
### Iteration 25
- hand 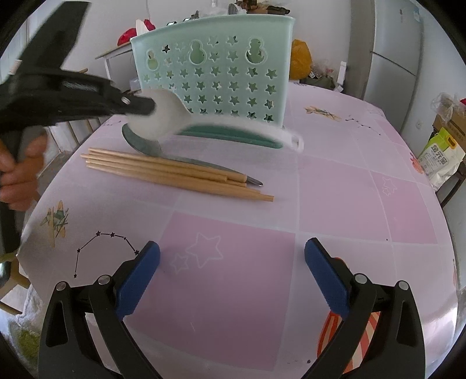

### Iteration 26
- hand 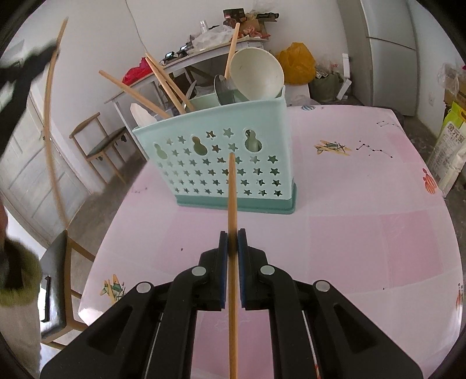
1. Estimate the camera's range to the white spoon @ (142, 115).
Around 0.206 m.
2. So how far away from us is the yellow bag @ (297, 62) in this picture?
Estimated at 1.205 m.
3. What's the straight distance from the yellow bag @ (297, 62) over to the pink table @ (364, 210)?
~1.610 m
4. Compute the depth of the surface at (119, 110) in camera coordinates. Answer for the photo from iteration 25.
Depth: 0.127 m.
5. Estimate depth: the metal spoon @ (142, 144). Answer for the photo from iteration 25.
About 0.178 m.
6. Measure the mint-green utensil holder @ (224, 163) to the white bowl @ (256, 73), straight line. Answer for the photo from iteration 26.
Close to 0.102 m.
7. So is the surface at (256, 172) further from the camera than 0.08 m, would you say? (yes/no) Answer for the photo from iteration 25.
Yes
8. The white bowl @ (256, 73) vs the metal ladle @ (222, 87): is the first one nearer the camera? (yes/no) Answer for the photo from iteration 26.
Yes
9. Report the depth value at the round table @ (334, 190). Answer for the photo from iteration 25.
It's 0.152 m away.
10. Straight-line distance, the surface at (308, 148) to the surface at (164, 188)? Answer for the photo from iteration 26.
Around 0.285 m.
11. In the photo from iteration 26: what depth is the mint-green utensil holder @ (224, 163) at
0.194 m.
